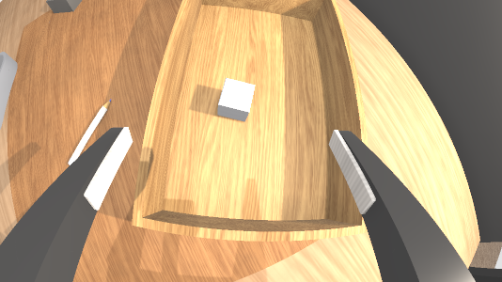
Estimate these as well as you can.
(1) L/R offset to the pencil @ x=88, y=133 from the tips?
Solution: 17.0 cm left
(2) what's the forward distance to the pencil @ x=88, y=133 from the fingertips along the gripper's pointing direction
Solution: approximately 9.8 cm
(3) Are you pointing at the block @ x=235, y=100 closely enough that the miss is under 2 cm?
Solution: no
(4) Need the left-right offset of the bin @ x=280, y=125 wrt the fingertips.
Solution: 5.7 cm right
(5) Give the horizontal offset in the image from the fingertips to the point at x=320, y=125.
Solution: 10.9 cm right
